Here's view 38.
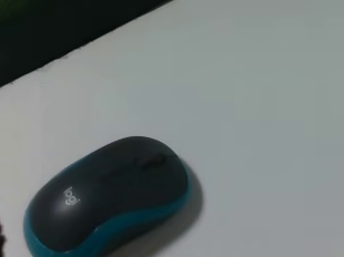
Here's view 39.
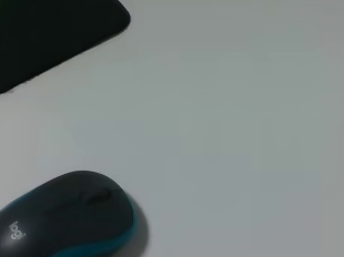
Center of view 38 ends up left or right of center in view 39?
Left.

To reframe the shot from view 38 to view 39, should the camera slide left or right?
Right.

